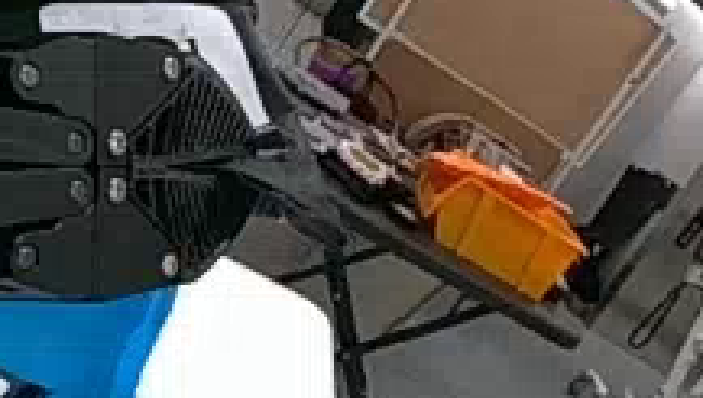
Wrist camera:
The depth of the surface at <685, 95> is 4.76 metres.
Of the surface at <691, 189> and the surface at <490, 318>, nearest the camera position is the surface at <490, 318>.
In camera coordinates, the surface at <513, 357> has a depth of 3.33 metres.
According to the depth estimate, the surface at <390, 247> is 1.33 metres from the camera.
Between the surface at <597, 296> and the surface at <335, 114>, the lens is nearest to the surface at <335, 114>.
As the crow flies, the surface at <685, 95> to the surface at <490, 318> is 2.44 metres.
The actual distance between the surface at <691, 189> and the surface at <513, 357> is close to 2.08 metres.
